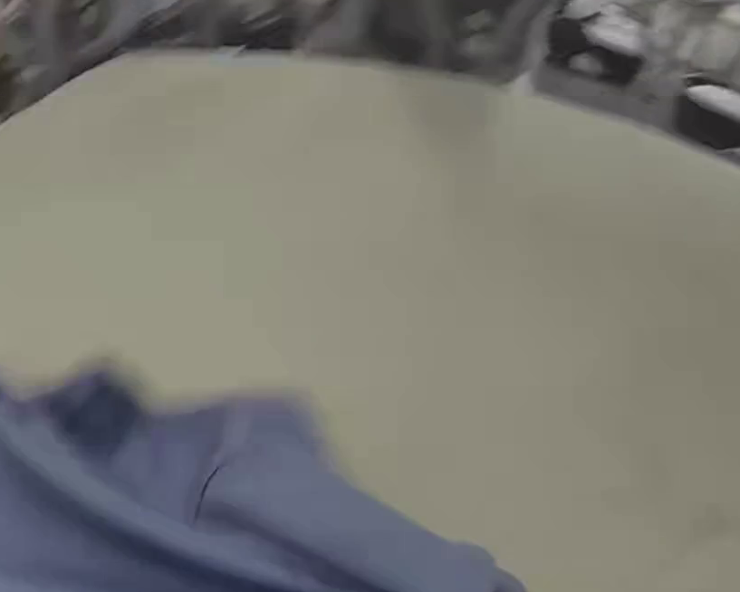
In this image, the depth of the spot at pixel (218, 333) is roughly 343 millimeters.
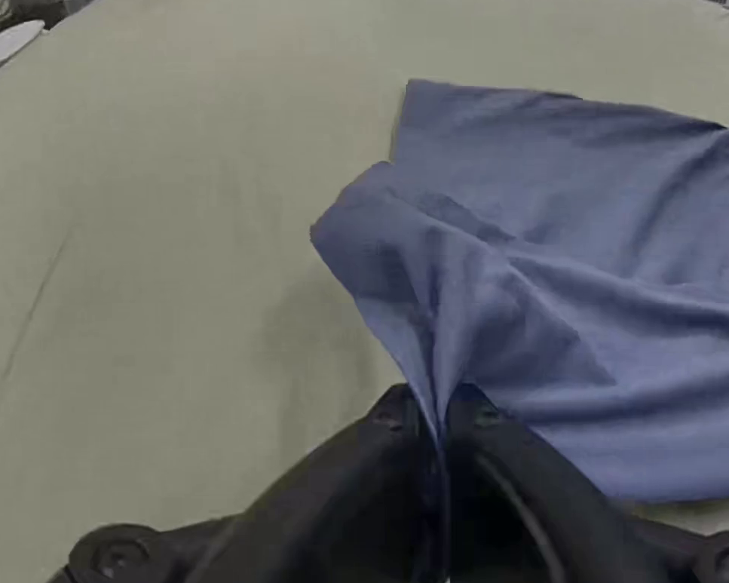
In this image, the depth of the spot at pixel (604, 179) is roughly 245 millimeters.
